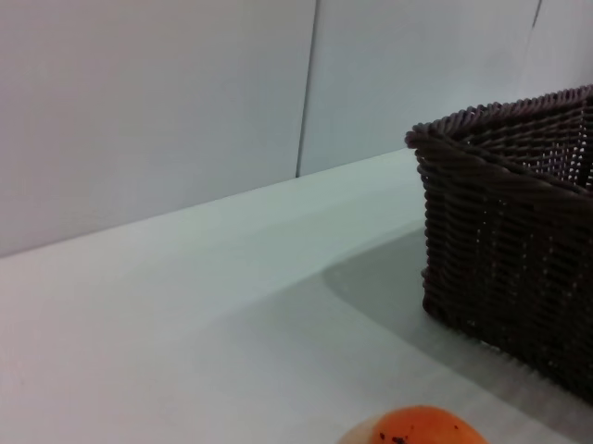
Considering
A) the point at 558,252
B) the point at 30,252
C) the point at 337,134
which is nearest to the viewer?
the point at 558,252

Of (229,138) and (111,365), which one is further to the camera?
(229,138)

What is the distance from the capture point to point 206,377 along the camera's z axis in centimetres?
37.3

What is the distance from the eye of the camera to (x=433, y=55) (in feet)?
2.440

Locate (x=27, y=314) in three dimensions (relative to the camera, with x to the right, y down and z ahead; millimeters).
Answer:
(-191, 66, 414)

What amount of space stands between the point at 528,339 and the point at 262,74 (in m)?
0.348

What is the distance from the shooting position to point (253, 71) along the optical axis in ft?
1.835

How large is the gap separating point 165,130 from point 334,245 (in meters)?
0.193

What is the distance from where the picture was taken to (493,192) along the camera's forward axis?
356 mm

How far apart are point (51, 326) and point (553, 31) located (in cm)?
89.7

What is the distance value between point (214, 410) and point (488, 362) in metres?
0.201

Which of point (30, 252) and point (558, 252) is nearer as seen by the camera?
point (558, 252)

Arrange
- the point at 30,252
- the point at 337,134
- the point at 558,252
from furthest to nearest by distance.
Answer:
the point at 337,134, the point at 30,252, the point at 558,252

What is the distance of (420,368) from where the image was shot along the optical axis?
0.400 m

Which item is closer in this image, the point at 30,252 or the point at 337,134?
the point at 30,252

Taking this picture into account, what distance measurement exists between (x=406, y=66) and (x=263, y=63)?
23.3 cm

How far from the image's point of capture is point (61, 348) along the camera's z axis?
15.20 inches

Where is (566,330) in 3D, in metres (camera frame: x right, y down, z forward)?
(0.179, 0.069, 0.370)

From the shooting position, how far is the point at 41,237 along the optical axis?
1.600ft

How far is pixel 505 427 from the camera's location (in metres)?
0.358

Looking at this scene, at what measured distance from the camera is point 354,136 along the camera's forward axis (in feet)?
2.327

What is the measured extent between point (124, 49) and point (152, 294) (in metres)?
0.201

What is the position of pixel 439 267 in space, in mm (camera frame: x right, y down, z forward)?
(112, 33, 423)
